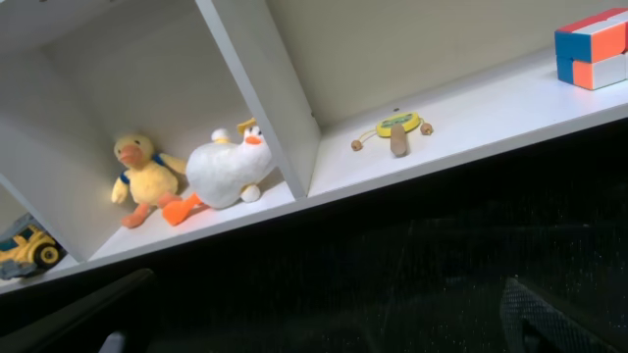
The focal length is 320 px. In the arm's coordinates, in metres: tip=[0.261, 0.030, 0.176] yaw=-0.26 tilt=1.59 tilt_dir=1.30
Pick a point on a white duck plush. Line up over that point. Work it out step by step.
White duck plush: pixel (228, 168)
Spot straight below the gripper: below the image
Error right in the image: about -0.118 m
Error up in the image: about 0.241 m
Image right, in the arm's axes = (cos(yaw), sin(yaw)) = (cos(-0.26), sin(-0.26)) = (0.966, -0.257)
Image up, in the arm's axes = (-sin(yaw), cos(yaw)) = (0.257, 0.966)
Move = error right * image right + error up * image up = -0.118 * (0.966, -0.257) + 0.241 * (0.257, 0.966) = (-0.052, 0.263) m
Goal = tip + move = (0.261, 0.030) + (-0.052, 0.263) = (0.209, 0.293) m
Distance to move = sqrt((-0.052)^2 + 0.263^2) = 0.268 m
Lined up before the move (within 0.02 m)? 0.268 >= 0.02, so no
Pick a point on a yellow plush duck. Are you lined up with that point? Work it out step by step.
Yellow plush duck: pixel (147, 177)
Spot straight below the gripper: below the image
Error right in the image: about -0.272 m
Error up in the image: about 0.327 m
Image right, in the arm's axes = (cos(yaw), sin(yaw)) = (cos(-0.26), sin(-0.26)) = (0.966, -0.257)
Image up, in the arm's axes = (-sin(yaw), cos(yaw)) = (0.257, 0.966)
Move = error right * image right + error up * image up = -0.272 * (0.966, -0.257) + 0.327 * (0.257, 0.966) = (-0.179, 0.386) m
Goal = tip + move = (0.261, 0.030) + (-0.179, 0.386) = (0.082, 0.416) m
Distance to move = sqrt((-0.179)^2 + 0.386^2) = 0.425 m
Lined up (within 0.02 m)? 0.425 >= 0.02, so no
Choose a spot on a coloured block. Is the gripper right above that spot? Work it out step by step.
Coloured block: pixel (601, 74)
Spot straight below the gripper: below the image
Error right in the image: about 0.235 m
Error up in the image: about 0.215 m
Image right, in the arm's axes = (cos(yaw), sin(yaw)) = (cos(-0.26), sin(-0.26)) = (0.966, -0.257)
Image up, in the arm's axes = (-sin(yaw), cos(yaw)) = (0.257, 0.966)
Move = error right * image right + error up * image up = 0.235 * (0.966, -0.257) + 0.215 * (0.257, 0.966) = (0.282, 0.147) m
Goal = tip + move = (0.261, 0.030) + (0.282, 0.147) = (0.543, 0.177) m
Distance to move = sqrt(0.282^2 + 0.147^2) = 0.318 m
Lined up (within 0.02 m)? 0.318 >= 0.02, so no
